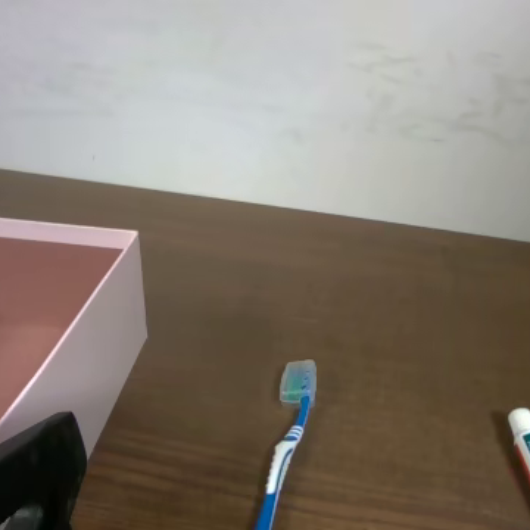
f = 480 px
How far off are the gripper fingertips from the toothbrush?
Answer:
24.4cm
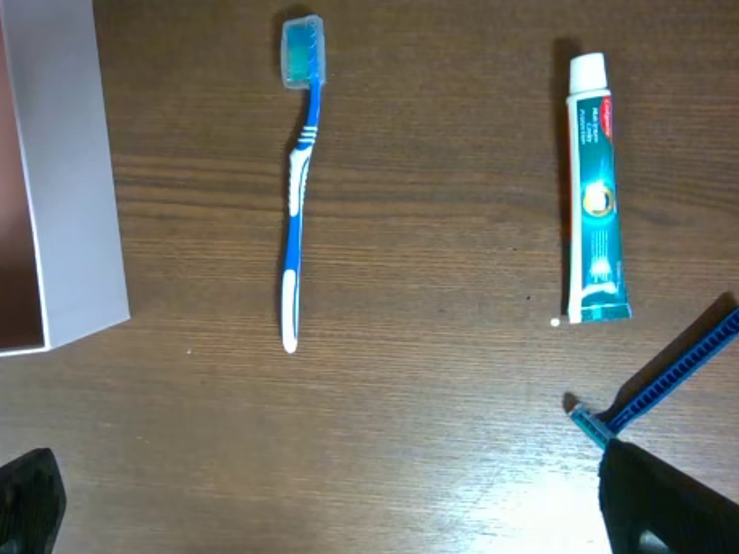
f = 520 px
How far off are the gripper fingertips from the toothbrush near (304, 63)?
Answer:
25.1cm
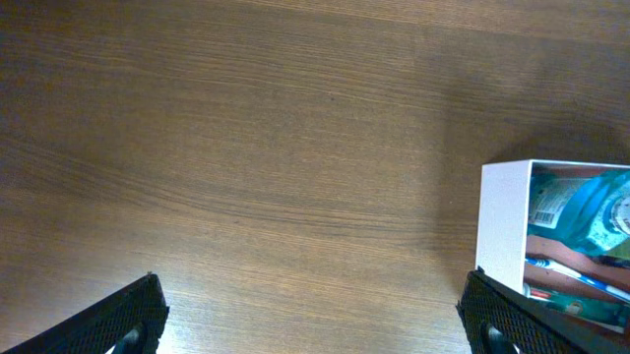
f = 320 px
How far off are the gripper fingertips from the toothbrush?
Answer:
39.8cm
